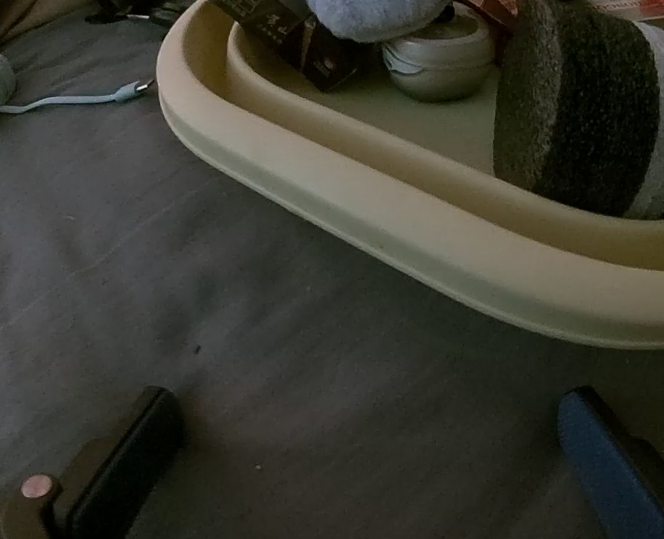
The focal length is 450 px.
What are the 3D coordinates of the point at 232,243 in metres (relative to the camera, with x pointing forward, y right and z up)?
(0.132, -0.030, 0.008)

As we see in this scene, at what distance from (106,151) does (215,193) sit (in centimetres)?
6.3

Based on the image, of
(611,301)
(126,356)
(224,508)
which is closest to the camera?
(611,301)

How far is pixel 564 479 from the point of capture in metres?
0.087

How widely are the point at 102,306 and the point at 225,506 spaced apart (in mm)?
69

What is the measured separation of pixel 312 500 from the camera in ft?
0.293

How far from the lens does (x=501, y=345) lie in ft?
0.355

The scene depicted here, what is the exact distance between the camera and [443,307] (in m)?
0.115

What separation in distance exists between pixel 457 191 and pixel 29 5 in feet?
1.364

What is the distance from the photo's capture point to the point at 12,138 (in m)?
0.182

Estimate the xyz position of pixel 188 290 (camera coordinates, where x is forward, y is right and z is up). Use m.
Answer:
(0.123, -0.041, -0.006)

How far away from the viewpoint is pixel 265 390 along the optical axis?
10.5 centimetres

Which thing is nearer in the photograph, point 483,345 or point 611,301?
point 611,301

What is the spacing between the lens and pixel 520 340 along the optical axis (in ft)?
0.356

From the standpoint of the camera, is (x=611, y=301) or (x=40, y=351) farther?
(x=40, y=351)

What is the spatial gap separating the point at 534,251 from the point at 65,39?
0.344 meters

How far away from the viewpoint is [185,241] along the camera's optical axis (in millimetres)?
133

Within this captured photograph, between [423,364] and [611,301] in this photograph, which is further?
[423,364]

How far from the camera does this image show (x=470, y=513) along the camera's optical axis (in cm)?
8.5

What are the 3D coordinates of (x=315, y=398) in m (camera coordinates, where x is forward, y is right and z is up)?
(0.103, -0.004, -0.031)

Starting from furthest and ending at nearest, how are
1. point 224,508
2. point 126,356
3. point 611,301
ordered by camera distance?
point 126,356
point 224,508
point 611,301

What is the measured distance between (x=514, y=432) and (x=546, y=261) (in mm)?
49

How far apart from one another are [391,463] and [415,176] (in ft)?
0.208
